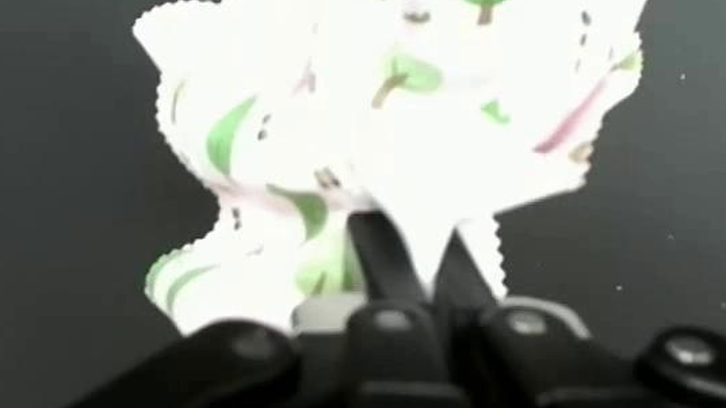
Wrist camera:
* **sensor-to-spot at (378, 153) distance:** 167 millimetres
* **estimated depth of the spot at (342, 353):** 125 millimetres
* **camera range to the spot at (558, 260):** 460 millimetres
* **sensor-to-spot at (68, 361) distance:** 448 millimetres
